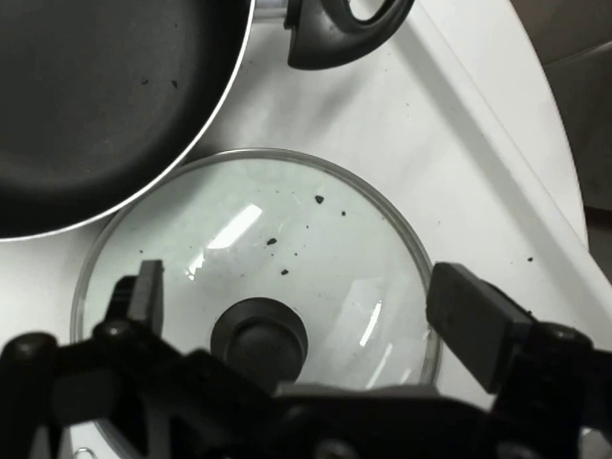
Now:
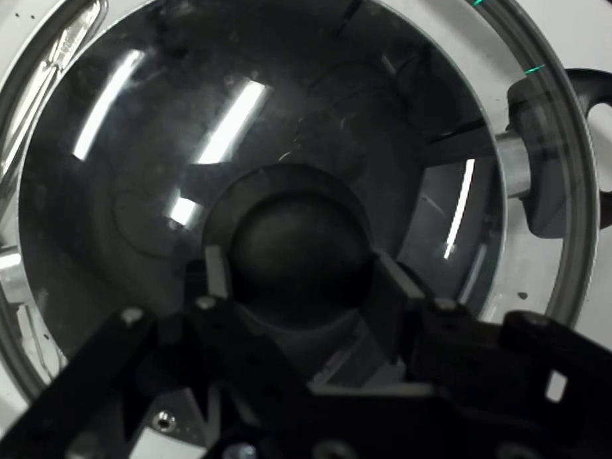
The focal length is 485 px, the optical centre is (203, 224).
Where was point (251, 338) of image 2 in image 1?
on the gripper
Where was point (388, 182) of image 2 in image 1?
out of view
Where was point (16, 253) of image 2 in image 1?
out of view
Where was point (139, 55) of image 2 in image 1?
out of view
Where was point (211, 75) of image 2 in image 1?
out of view
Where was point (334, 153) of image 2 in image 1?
out of view
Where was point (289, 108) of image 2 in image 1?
out of view
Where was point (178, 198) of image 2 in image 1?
out of view
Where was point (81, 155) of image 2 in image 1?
out of view
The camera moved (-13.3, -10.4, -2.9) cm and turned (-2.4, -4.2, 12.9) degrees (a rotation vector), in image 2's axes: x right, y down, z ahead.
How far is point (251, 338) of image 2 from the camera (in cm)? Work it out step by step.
Match in image 1: it moves with the camera, so can't triangulate
Estimated depth ≈ 10.5 cm
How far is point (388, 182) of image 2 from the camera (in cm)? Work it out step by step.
Match in image 1: out of view, so can't triangulate
Estimated depth ≈ 20.6 cm
